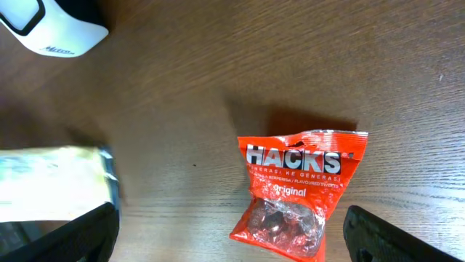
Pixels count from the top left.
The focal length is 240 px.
Q1. Advising a photographer using on-camera flash on two matching objects: which risks being underexposed, the orange pack located at (302,164) or the green packet located at (59,180)?
A1. the green packet

Q2. If you cut the photo vertically between the orange pack located at (302,164) and the green packet located at (59,180), would the green packet located at (59,180) be on the right-hand piece?
A2. no

Q3. With two side-by-side cameras at this spot, which would have the bigger pixel offset between views: the green packet located at (59,180) or the orange pack located at (302,164)?
A3. the orange pack

Q4. Sweeping your eyes left to right across the picture, which one do you see second, the green packet located at (59,180) or the orange pack located at (302,164)?
A4. the orange pack

